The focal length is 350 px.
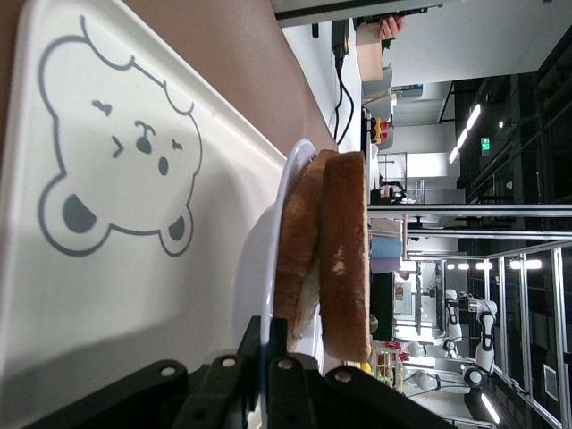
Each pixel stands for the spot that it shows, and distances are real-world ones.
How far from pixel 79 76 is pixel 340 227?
0.418ft

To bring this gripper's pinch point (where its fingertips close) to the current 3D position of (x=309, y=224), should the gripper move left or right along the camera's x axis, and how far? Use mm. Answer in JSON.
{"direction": "right", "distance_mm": 20}

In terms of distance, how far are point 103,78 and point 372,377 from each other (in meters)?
0.17

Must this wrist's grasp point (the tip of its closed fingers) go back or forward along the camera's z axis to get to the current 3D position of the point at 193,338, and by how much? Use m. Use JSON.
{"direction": "forward", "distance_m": 0.066}

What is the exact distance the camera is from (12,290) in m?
0.12

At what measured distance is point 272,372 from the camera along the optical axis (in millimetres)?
113

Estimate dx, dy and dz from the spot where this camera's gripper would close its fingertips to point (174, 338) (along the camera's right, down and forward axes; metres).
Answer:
(-0.059, 0.011, 0.046)

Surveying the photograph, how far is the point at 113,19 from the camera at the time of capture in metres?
0.16

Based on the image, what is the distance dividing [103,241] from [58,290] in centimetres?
2.9

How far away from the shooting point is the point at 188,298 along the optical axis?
0.22 metres

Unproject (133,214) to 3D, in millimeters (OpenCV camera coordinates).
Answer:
(-80, -2, 177)

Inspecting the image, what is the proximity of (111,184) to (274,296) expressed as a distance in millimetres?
93

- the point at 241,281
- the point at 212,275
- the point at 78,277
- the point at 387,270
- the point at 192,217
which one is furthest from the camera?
the point at 387,270

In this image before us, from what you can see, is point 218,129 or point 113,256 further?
point 218,129

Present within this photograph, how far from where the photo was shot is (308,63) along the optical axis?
0.56 meters

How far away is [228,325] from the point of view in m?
0.28

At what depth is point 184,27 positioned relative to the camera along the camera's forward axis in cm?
22.2

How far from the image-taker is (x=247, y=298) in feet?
0.55

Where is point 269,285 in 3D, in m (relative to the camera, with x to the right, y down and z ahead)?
(-0.008, 0.027, 0.139)

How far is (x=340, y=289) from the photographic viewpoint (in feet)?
0.45

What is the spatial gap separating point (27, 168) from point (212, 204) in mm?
135

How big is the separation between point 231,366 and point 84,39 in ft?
0.48

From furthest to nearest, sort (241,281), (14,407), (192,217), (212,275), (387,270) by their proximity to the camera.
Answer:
(387,270) → (212,275) → (192,217) → (241,281) → (14,407)

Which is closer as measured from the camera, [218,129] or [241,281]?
[241,281]

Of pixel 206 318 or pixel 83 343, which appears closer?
pixel 83 343

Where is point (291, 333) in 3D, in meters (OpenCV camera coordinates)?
(0.001, 0.052, 0.155)

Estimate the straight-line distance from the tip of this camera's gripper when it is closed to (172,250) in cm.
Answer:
8.6
